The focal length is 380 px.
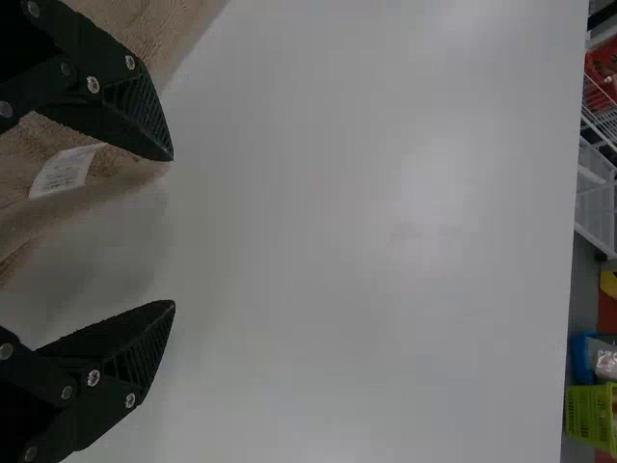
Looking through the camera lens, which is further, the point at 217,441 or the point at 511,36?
the point at 511,36

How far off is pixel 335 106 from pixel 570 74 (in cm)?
37.6

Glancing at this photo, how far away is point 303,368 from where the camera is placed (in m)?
0.23

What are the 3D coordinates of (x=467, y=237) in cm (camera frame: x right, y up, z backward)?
(13.2, -0.7, -32.5)

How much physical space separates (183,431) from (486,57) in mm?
436

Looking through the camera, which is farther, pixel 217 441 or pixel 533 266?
pixel 533 266

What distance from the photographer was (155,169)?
0.21 meters

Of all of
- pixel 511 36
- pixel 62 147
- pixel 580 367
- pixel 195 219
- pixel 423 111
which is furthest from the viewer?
pixel 580 367

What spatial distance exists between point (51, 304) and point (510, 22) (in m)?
0.52

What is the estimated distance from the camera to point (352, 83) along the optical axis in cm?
30.5

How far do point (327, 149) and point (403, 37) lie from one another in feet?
0.51

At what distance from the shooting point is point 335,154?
281mm

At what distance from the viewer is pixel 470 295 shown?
31.1cm

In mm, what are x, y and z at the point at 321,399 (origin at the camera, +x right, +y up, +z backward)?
(5, -105, -233)

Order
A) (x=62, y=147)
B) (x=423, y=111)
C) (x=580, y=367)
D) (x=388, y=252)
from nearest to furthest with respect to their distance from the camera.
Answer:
(x=62, y=147)
(x=388, y=252)
(x=423, y=111)
(x=580, y=367)

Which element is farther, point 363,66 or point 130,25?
point 363,66

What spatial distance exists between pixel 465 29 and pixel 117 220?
388 millimetres

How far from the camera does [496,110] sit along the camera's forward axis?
0.39 m

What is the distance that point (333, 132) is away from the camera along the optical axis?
284 millimetres

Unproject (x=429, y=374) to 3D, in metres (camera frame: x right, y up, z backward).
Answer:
(0.085, -0.106, -0.274)

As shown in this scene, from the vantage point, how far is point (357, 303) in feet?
0.85

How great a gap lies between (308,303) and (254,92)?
0.15 meters

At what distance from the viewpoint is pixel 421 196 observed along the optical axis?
31.1 centimetres
